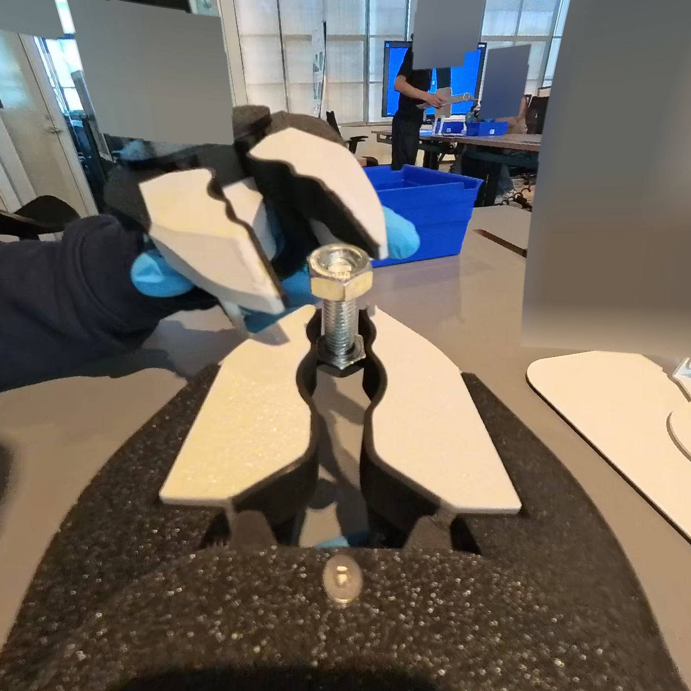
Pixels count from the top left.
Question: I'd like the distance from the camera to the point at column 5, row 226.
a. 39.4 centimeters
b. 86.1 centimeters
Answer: a

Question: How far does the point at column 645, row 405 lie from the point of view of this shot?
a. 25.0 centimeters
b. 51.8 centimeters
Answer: a

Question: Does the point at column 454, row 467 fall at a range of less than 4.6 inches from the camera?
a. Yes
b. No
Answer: a

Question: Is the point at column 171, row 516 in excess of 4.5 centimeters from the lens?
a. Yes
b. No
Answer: a

